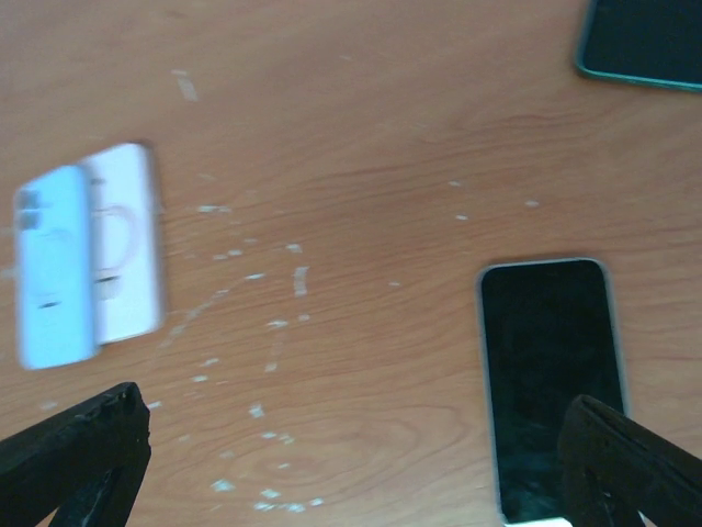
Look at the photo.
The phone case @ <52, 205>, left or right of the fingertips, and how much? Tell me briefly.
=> Something like 240 millimeters to the left.
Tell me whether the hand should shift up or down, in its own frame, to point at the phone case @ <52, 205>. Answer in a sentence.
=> Go down.
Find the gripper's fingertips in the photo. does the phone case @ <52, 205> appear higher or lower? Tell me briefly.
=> The phone case @ <52, 205> is higher in the photo.
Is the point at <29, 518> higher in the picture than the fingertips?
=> No.
